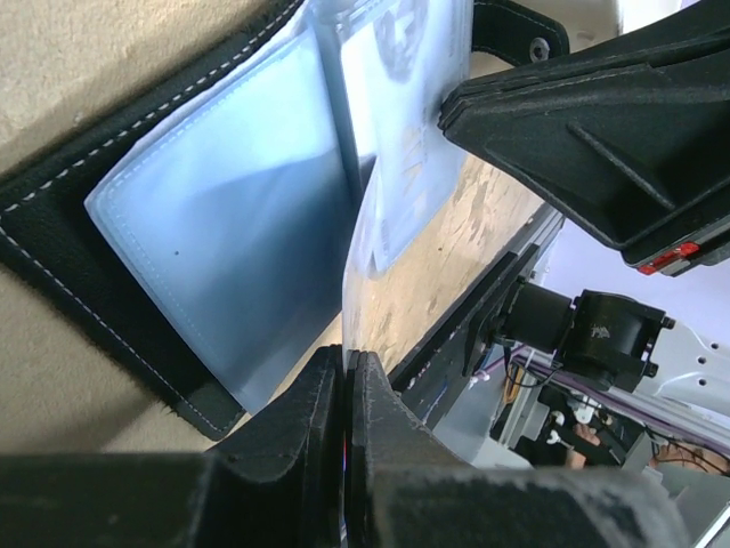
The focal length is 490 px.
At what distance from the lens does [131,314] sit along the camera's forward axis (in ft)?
0.341

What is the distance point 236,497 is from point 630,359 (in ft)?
1.533

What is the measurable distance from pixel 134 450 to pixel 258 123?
0.295ft

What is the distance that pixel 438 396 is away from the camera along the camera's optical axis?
42.2cm

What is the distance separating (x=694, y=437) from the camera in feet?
2.398

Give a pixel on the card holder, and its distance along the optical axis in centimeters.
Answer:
[215, 263], 11.2 centimeters

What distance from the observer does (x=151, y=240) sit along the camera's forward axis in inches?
3.69

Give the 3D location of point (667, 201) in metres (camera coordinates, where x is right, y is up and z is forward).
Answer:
(0.101, 0.024, 0.161)

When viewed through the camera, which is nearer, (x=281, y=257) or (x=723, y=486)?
(x=281, y=257)

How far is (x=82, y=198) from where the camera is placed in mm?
85

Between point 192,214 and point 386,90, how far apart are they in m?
0.062

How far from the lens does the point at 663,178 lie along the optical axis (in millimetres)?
160

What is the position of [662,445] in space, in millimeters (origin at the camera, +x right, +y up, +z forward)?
(514, -297, 835)

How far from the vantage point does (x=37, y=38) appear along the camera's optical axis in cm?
7.5

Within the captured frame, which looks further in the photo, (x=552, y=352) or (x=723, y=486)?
(x=723, y=486)

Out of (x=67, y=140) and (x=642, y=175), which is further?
(x=642, y=175)

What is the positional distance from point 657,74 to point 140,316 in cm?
15.1

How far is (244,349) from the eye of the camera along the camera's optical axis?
0.135m
